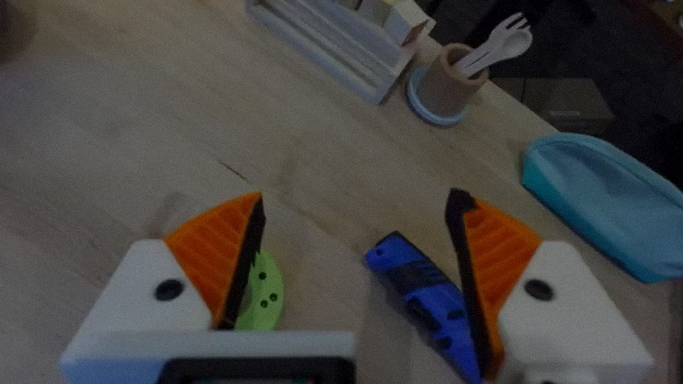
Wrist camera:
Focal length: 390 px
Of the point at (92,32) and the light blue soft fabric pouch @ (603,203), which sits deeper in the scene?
light blue soft fabric pouch @ (603,203)
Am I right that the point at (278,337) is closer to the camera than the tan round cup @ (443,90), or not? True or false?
True
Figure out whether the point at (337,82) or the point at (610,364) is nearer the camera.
point at (610,364)
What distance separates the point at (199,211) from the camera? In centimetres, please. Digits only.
33.3
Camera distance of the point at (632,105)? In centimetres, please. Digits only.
209.7
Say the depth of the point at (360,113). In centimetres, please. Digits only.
43.1
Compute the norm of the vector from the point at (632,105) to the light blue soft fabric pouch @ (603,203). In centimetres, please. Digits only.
213.2
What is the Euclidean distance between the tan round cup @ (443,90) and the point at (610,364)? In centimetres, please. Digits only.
35.9
